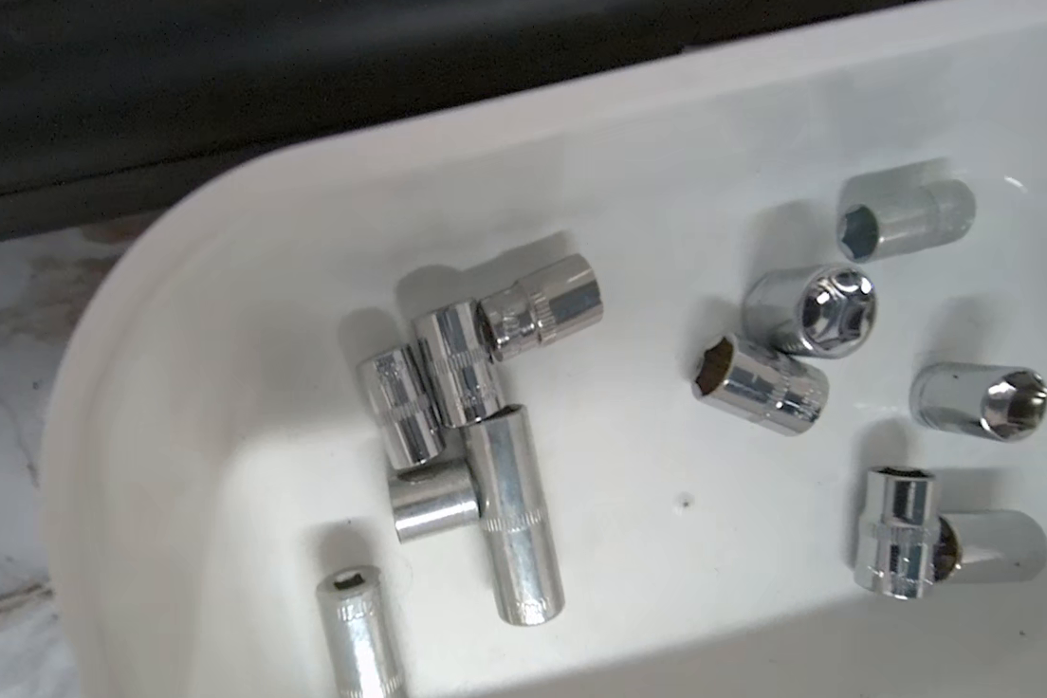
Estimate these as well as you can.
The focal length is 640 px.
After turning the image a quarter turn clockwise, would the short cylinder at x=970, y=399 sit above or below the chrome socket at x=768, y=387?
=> below
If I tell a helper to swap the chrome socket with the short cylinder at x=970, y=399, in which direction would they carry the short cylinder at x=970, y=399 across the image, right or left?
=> left
